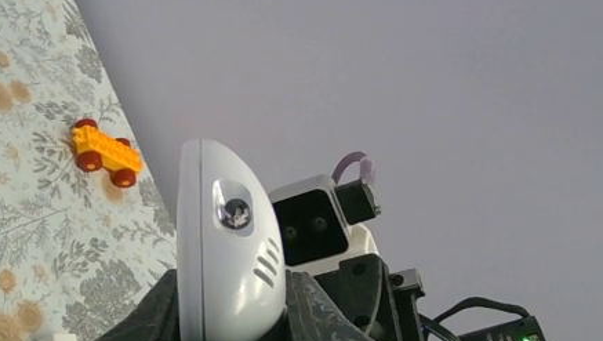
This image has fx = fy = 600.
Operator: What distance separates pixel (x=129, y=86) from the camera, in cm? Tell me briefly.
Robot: The distance between the lens and pixel (x=129, y=86) is 87.0 cm.
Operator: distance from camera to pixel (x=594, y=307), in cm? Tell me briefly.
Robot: From where the picture was taken, pixel (x=594, y=307) is about 74.3 cm away.
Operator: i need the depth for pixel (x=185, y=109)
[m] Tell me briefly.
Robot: In this image, the depth of pixel (x=185, y=109) is roughly 0.851 m.
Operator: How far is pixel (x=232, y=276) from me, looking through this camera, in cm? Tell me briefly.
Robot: Pixel (x=232, y=276) has a depth from the camera of 10.4 cm.
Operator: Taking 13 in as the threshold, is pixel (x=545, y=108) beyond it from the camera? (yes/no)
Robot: Yes.
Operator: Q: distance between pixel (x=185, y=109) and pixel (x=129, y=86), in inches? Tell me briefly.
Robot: A straight line from pixel (x=185, y=109) to pixel (x=129, y=86) would be 3.8 in long.
